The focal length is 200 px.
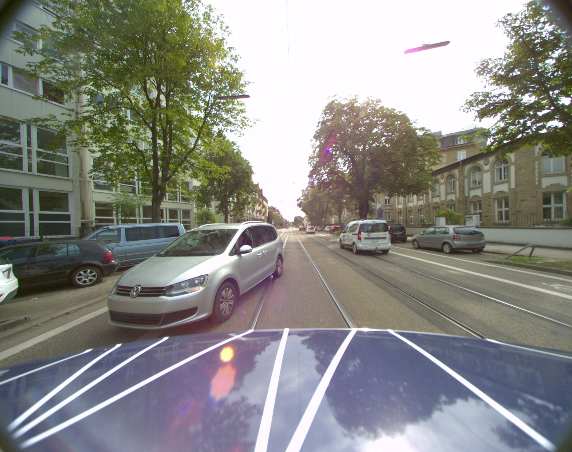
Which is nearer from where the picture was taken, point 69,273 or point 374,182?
point 69,273

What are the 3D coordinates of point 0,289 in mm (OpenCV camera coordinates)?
(-5550, 1182, 3892)

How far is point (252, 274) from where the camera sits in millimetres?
4292

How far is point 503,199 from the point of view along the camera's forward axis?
707 inches

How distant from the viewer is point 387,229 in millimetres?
8776

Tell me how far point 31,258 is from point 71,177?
11.1 m

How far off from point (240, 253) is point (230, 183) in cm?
2262

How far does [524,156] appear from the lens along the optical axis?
631 inches

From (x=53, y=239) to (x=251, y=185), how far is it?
614 inches

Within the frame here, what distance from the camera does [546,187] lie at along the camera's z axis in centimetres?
1553

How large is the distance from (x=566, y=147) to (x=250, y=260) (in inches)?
402

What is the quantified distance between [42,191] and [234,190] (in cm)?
1625

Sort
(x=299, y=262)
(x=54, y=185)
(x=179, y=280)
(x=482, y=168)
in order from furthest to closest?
(x=482, y=168), (x=54, y=185), (x=299, y=262), (x=179, y=280)

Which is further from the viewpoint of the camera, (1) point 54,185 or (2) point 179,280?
(1) point 54,185

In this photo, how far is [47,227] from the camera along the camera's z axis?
12.1 meters

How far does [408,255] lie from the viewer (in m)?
10.6

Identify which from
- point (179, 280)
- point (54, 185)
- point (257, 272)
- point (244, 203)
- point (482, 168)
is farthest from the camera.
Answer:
point (244, 203)

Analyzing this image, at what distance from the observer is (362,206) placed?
78.4ft

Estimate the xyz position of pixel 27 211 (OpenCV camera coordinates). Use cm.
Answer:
(-1476, -96, 1142)

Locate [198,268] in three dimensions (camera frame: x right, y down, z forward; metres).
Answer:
(-1.47, 0.66, 3.31)

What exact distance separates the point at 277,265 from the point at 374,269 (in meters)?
3.75

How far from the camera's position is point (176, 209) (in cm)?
2512

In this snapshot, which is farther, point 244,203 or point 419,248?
point 244,203
